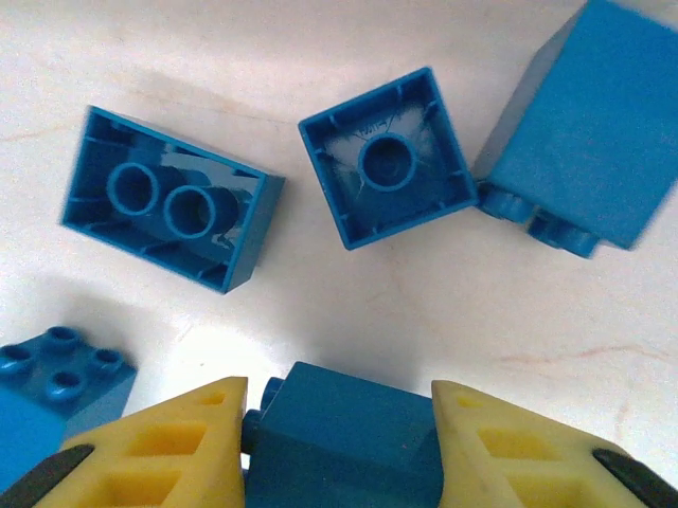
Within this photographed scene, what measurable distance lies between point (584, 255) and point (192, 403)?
0.084 meters

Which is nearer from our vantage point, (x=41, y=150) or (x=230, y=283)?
(x=230, y=283)

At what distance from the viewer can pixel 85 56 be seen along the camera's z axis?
4.83 inches

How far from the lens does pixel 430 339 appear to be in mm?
121

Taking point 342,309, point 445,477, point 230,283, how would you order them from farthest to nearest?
1. point 342,309
2. point 230,283
3. point 445,477

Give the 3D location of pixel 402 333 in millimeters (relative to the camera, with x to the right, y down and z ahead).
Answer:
(19, 23, 122)

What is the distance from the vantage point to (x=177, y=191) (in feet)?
0.333

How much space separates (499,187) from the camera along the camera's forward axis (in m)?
0.084

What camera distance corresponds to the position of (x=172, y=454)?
0.243ft

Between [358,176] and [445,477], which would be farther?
[358,176]

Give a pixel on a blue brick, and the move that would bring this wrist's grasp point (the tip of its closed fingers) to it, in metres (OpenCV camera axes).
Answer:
[339,455], offset (-0.001, 0.004, -0.017)

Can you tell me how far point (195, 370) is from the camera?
0.436 feet

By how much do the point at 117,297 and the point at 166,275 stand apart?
0.064ft

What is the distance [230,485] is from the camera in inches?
2.67

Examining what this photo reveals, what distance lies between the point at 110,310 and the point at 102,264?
0.050 ft

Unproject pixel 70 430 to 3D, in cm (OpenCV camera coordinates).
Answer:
(-7.1, 4.7, 10.9)

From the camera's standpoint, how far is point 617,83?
0.252ft

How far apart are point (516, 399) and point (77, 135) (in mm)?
153
